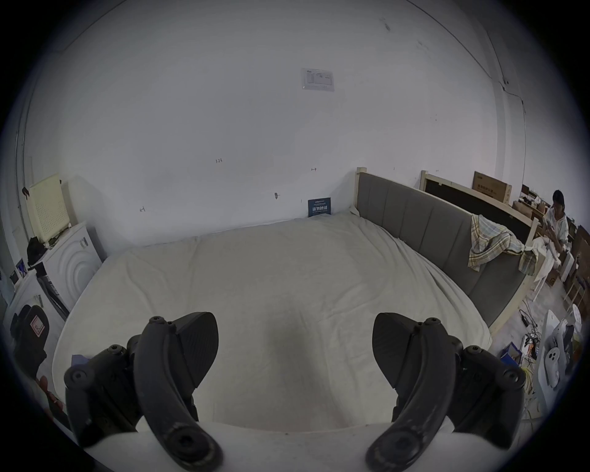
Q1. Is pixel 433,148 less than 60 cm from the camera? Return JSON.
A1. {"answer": false}

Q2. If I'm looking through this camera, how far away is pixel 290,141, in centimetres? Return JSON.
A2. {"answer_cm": 100.8}

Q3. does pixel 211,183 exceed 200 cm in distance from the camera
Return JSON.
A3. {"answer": false}

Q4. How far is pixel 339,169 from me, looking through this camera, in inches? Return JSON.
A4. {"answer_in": 46.1}

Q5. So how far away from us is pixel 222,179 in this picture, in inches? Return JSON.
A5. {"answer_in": 39.7}

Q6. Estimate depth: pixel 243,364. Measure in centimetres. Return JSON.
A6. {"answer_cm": 38.0}

